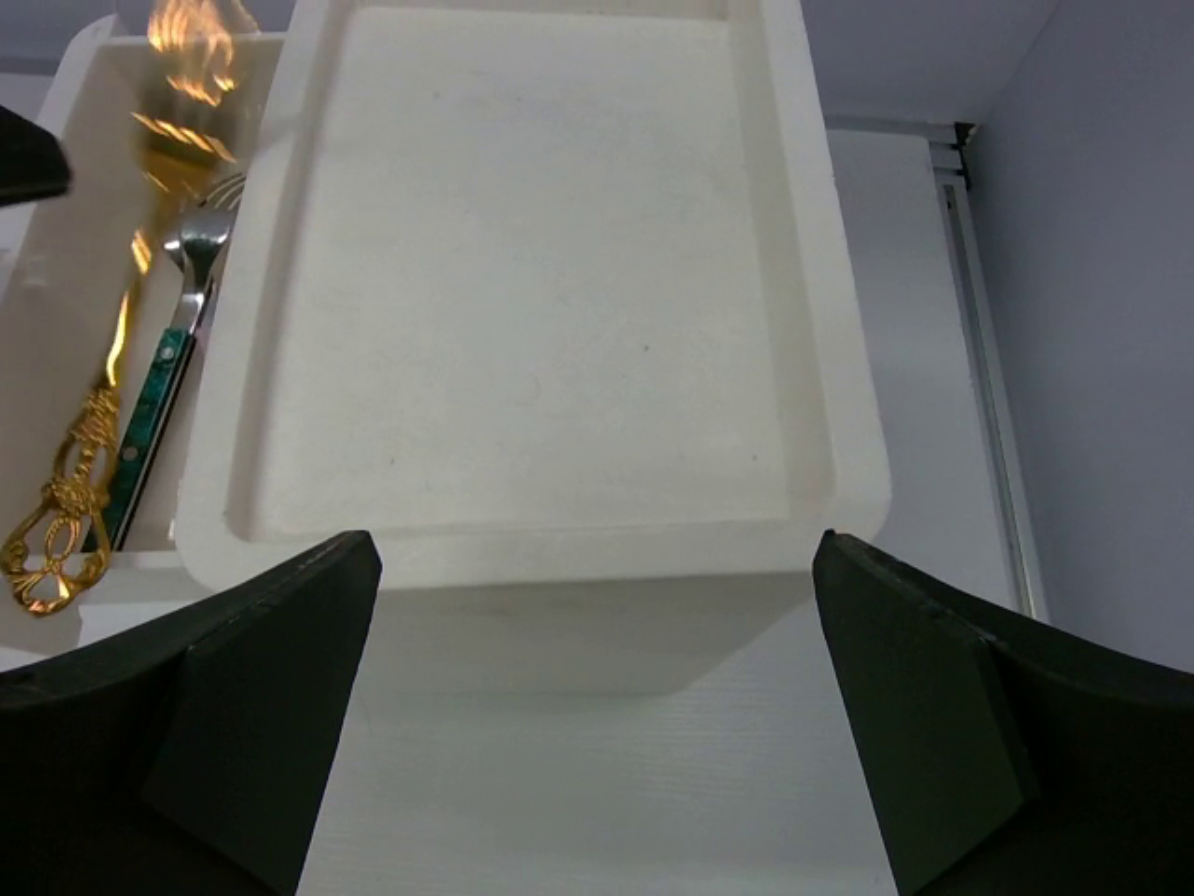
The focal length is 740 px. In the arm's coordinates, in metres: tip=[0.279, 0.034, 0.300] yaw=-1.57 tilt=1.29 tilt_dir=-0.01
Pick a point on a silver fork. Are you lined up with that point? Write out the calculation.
Silver fork: at (196, 241)
Where the gripper would land, going straight down: (585, 594)
Error right in the image ≈ -0.174 m
Error up in the image ≈ 0.176 m
Image right, in the arm's axes = (cos(yaw), sin(yaw)) = (cos(-1.57), sin(-1.57)) = (0.001, -1.000)
Image up, in the arm's axes = (-sin(yaw), cos(yaw)) = (1.000, 0.001)
Move = error right × image right + error up × image up = -0.174 × (0.001, -1.000) + 0.176 × (1.000, 0.001) = (0.176, 0.174) m
Target = tip + move = (0.279, 0.034) + (0.176, 0.174) = (0.455, 0.208) m
Length of the move = √(0.176² + 0.174²) = 0.247 m
Lined up (within 0.02 m)? 0.247 ≥ 0.02, so no
